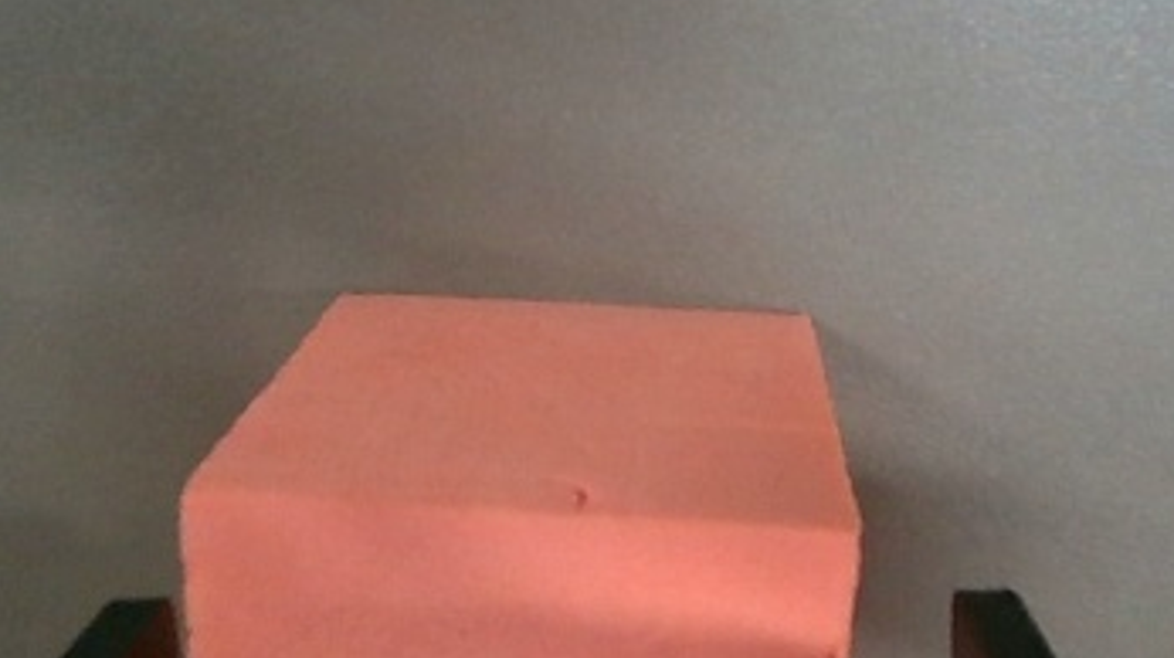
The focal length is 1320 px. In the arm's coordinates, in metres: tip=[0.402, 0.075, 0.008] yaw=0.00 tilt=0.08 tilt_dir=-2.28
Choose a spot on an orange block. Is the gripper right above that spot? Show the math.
Orange block: at (531, 625)
Spot straight below the gripper: (569, 612)
Error right in the picture ≈ 0.001 m
Error up in the picture ≈ 0.024 m
Picture right, in the arm's axes = (cos(yaw), sin(yaw)) = (cos(0.00), sin(0.00)) = (1.000, 0.000)
Picture up, in the arm's axes = (-sin(yaw), cos(yaw)) = (0.000, 1.000)
Move = error right · picture right + error up · picture up = 0.001 · (1.000, 0.000) + 0.024 · (0.000, 1.000) = (0.001, 0.024) m
Goal = tip + move = (0.402, 0.075) + (0.001, 0.024) = (0.403, 0.099) m
Distance to move = √(0.001² + 0.024²) = 0.024 m
Lined up (within 0.02 m)? 0.024 ≥ 0.02, so no
